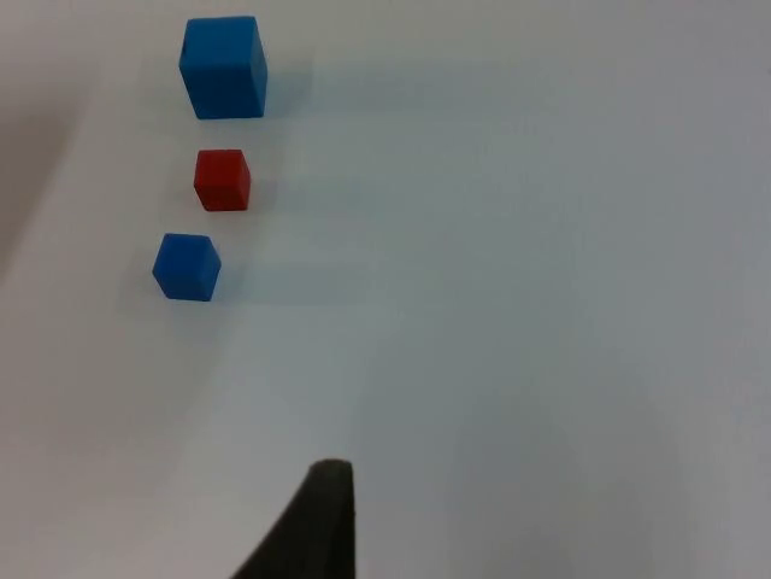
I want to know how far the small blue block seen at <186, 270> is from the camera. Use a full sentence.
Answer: Relative to the camera, the small blue block seen at <186, 270> sits at a depth of 0.440 metres.
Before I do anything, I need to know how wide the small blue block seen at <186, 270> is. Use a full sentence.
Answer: Side to side, the width of the small blue block seen at <186, 270> is about 0.042 metres.
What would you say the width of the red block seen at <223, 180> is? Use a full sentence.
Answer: The true width of the red block seen at <223, 180> is 0.036 metres.
